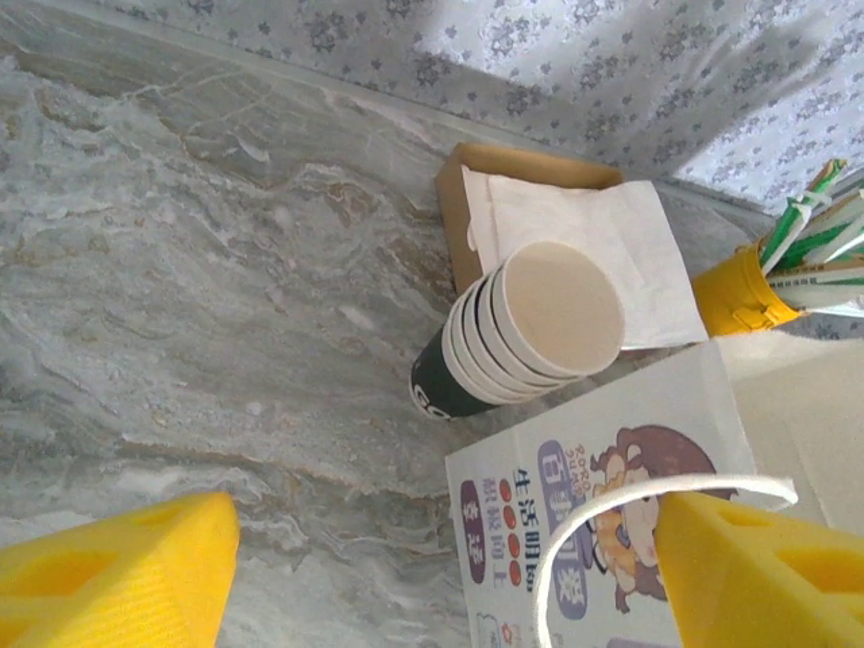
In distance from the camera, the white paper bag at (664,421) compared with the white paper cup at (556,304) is closer.
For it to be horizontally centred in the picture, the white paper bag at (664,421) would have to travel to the left.
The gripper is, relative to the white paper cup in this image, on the left.
